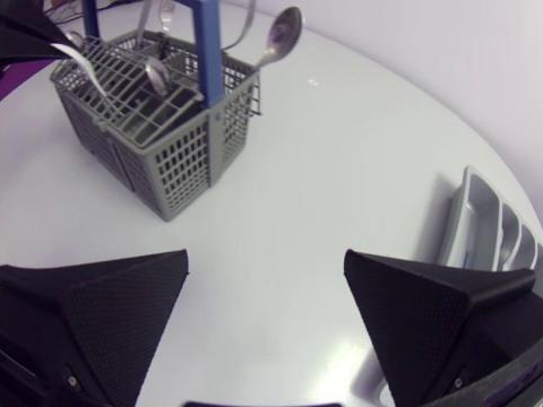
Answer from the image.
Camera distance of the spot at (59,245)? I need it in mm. 219
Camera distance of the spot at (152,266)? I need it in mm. 71
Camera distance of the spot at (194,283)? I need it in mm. 235
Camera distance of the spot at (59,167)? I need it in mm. 268
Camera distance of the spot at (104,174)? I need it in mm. 277
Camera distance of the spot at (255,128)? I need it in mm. 354
